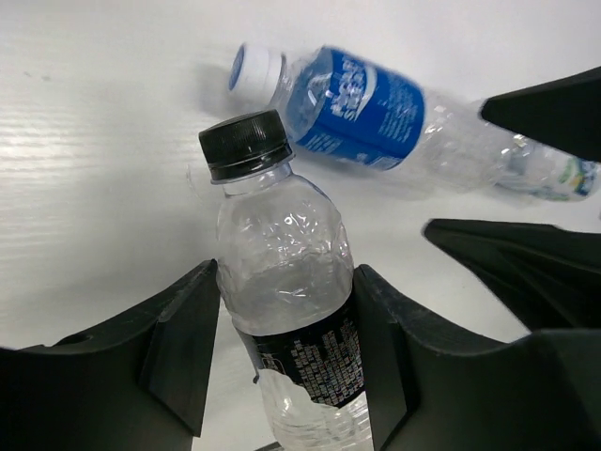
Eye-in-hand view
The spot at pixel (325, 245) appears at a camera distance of 12.0cm.
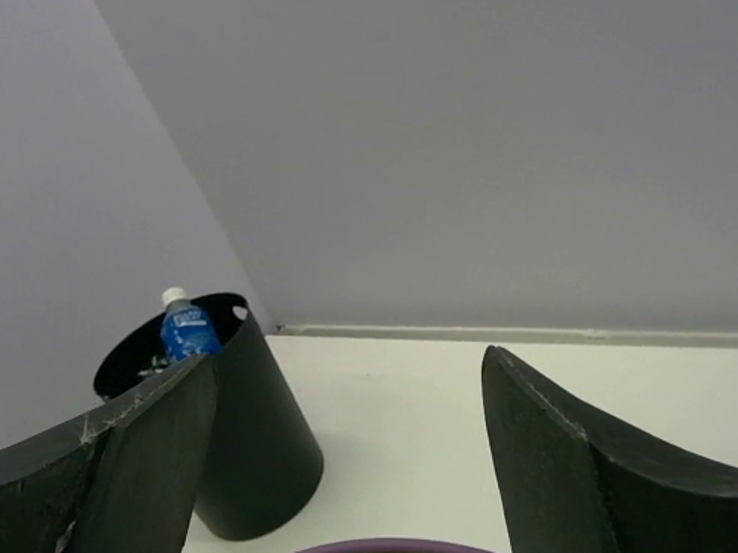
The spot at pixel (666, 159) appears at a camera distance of 65.0cm.
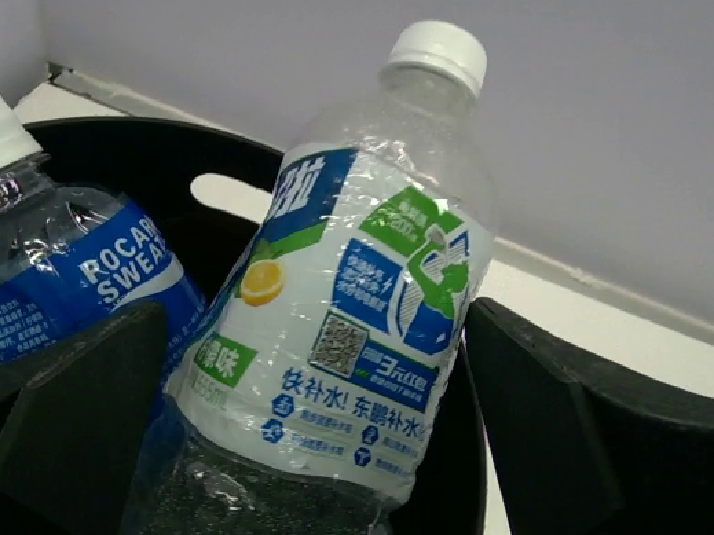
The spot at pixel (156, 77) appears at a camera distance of 54.1cm.
